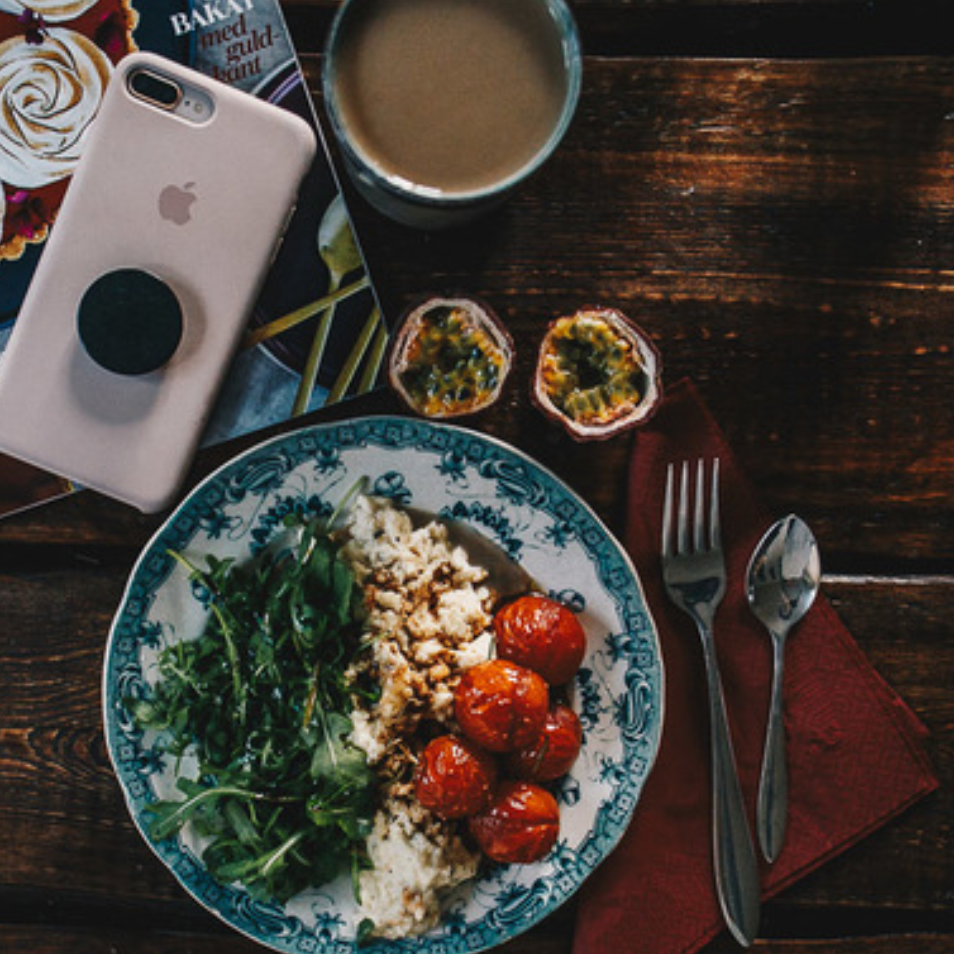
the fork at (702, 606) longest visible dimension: 19cm
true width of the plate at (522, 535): 21cm
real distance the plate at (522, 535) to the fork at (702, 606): 8cm
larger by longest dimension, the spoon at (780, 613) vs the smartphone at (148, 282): the smartphone
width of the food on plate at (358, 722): 16cm
